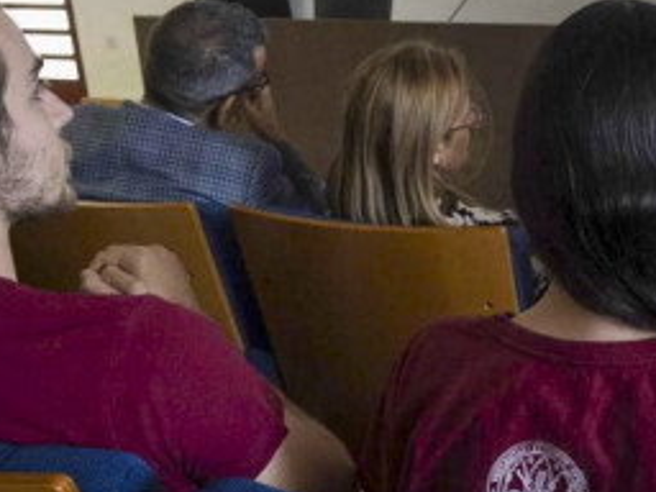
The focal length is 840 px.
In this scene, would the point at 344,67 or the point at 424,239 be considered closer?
the point at 424,239

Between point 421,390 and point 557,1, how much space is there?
12.9 ft

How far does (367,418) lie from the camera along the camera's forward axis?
1.57 meters

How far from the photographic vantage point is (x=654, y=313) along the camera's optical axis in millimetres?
672

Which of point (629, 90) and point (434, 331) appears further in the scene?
point (434, 331)

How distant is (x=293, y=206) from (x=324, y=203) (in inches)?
2.5

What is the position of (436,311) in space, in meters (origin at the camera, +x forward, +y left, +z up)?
(1.29, -0.17, -0.10)

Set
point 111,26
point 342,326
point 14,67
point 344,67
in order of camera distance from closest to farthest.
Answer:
1. point 14,67
2. point 342,326
3. point 344,67
4. point 111,26

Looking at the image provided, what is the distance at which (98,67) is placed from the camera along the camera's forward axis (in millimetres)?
5873

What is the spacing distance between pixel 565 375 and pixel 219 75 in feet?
4.40

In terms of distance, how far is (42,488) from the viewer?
637 mm

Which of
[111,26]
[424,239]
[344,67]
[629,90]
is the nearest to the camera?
[629,90]

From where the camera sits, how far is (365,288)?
4.38 ft

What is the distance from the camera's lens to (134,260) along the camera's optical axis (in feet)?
4.38

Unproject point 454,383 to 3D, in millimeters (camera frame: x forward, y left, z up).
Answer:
(743, -115, -116)

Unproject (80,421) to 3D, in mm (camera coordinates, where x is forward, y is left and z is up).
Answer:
(816, 198, -143)

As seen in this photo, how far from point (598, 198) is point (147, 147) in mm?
1205

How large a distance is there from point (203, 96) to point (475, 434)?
131 centimetres

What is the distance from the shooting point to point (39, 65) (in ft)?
3.46

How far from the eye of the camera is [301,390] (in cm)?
167

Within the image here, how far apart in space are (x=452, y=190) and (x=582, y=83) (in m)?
0.89

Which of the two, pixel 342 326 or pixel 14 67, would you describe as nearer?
pixel 14 67

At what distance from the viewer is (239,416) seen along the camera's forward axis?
2.72 ft
